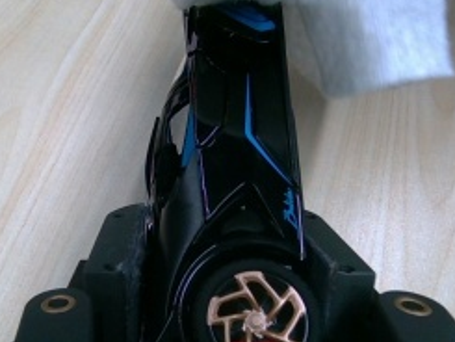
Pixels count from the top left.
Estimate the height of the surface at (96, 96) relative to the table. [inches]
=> 0.0 inches
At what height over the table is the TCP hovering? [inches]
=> 1.1 inches
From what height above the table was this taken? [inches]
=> 5.3 inches
